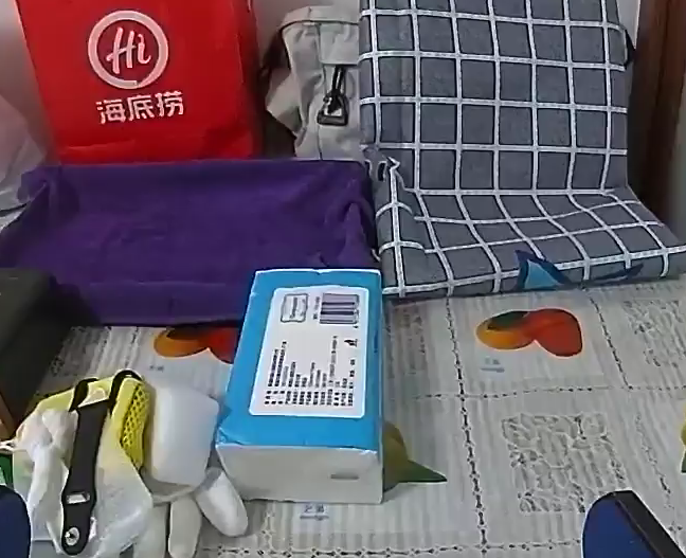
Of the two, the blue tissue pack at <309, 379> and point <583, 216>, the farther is point <583, 216>.
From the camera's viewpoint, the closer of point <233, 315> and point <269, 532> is point <269, 532>.
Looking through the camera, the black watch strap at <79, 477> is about 33cm away.
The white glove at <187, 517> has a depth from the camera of 34cm.
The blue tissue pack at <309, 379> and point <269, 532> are 9cm apart.
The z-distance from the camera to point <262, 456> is 34cm.
